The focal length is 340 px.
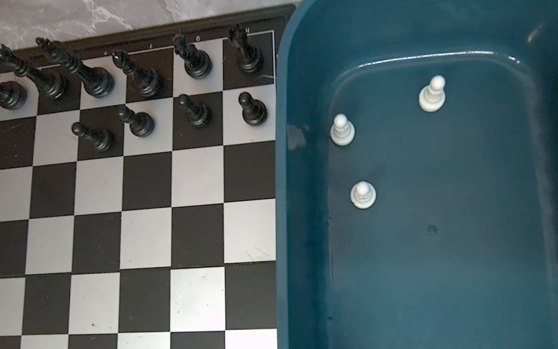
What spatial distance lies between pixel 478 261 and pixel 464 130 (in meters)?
0.077

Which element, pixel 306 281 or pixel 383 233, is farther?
pixel 383 233

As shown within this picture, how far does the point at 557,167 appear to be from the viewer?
182 mm

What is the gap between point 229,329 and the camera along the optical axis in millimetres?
197

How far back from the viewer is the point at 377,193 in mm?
211

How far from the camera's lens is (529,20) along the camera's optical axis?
0.185m

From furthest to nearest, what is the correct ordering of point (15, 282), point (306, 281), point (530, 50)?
point (15, 282) → point (530, 50) → point (306, 281)

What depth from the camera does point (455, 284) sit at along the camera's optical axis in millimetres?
186

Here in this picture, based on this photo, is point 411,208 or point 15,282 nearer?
point 411,208

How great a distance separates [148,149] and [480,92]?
0.719ft

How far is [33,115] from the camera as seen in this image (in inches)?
10.64

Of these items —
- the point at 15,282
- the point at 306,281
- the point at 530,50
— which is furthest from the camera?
the point at 15,282

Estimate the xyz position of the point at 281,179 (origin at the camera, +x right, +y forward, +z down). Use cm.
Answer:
(0.2, 16.3, 0.3)

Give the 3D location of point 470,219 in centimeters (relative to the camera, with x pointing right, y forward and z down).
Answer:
(11.7, 19.3, 2.6)

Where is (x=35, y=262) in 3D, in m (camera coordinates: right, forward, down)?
(-0.164, 0.241, 0.058)

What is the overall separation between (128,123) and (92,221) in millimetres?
68

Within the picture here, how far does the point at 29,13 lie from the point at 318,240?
0.310m

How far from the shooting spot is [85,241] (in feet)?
0.771

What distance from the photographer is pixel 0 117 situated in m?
0.278

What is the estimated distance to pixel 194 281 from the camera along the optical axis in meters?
0.210

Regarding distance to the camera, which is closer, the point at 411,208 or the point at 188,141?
the point at 411,208

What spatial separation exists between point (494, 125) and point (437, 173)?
0.147 ft

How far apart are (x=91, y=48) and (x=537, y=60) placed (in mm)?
300
